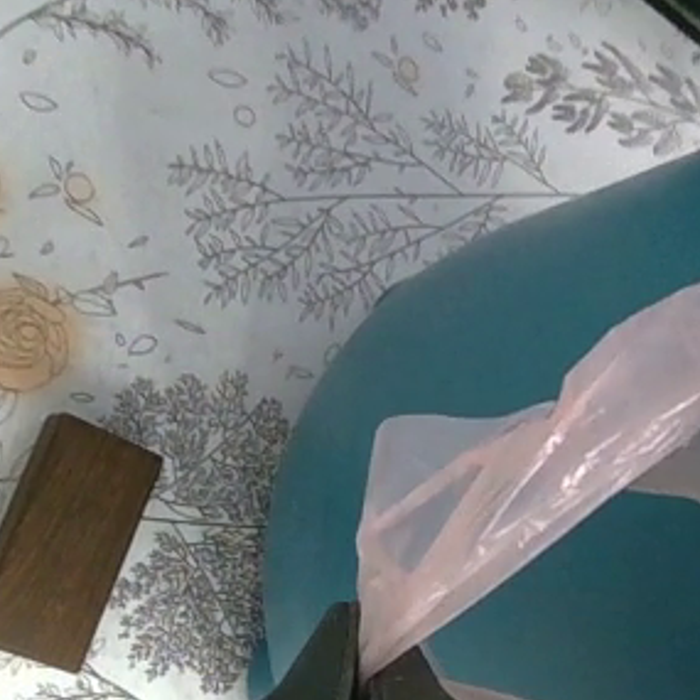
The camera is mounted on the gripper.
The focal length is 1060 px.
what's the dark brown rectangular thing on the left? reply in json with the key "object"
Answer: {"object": "wooden block"}
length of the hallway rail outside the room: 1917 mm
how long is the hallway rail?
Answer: 1917 mm
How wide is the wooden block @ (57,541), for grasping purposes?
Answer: Something like 3.2 cm.
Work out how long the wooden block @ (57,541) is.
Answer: Around 6.0 cm long.
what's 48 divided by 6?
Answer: 8
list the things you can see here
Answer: wooden block, pinkish plastic, teal object, floral-patterned surface, gripper
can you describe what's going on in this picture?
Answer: a dark gripper is by a crinkled piece of clear pinkish plastic over a rounded teal object, with a brown wooden block nearby on a white surface printed with flowers and leaves.
